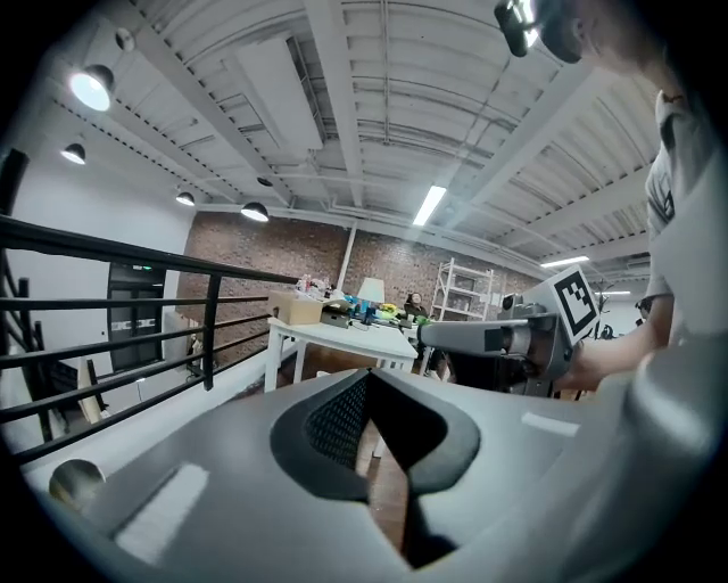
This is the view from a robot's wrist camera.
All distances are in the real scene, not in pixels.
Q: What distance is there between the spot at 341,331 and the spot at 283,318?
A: About 0.3 m
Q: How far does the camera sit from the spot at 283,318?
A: About 0.9 m
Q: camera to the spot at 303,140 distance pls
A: About 1.7 m
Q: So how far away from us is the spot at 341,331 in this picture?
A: About 1.0 m
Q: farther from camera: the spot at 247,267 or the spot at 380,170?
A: The spot at 247,267
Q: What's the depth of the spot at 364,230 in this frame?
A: About 3.9 m
